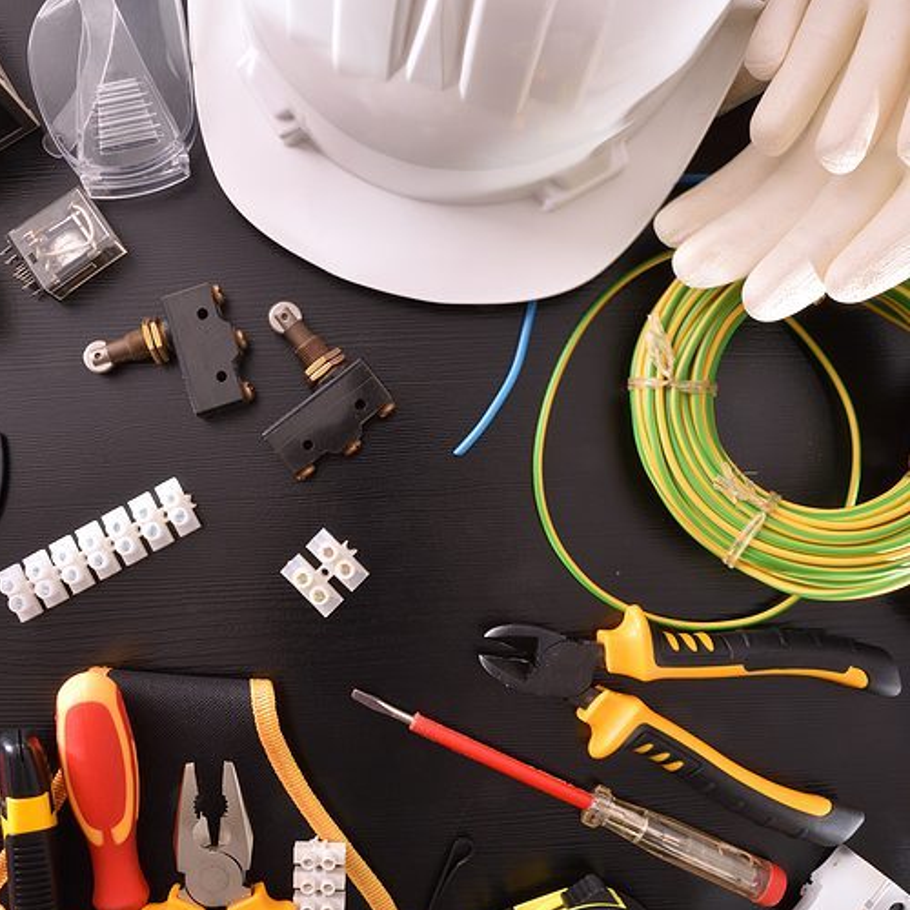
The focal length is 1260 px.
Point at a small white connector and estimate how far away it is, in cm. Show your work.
Pixel: (99, 550)
Opposite edges: (8, 599), (192, 499)
Size in the image = sqrt((192 - 8)^2 + (599 - 499)^2) = 209 px
Real size: about 8.3 cm
Depth = focal length * real size / size in the image = 1260 * 8.3 / 209 = 50.0 cm
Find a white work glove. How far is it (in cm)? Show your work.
Pixel: (796, 226)
Opposite edges: (665, 241), (909, 213)
Size in the image = sqrt((909 - 665)^2 + (241 - 213)^2) = 246 px
Real size: about 8.5 cm
Depth = focal length * real size / size in the image = 1260 * 8.5 / 246 = 43.5 cm
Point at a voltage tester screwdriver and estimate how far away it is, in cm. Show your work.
Pixel: (612, 814)
Opposite edges: (353, 694), (783, 894)
Size in the image = sqrt((783 - 353)^2 + (894 - 694)^2) = 474 px
Real size: about 18.6 cm
Depth = focal length * real size / size in the image = 1260 * 18.6 / 474 = 49.4 cm
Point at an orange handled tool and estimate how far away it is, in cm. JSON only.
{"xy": [104, 792], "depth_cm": 48.2}
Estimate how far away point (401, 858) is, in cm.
50.7
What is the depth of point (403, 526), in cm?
50.2
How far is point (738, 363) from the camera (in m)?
0.499
